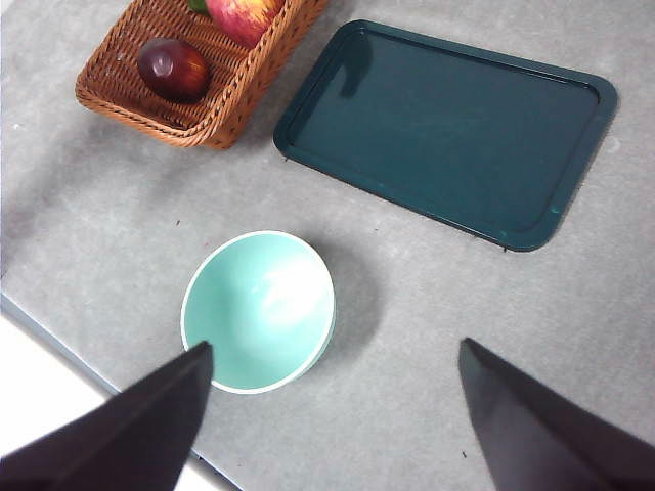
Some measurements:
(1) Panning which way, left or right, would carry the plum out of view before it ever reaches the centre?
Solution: right
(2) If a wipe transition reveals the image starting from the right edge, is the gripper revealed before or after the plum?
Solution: before
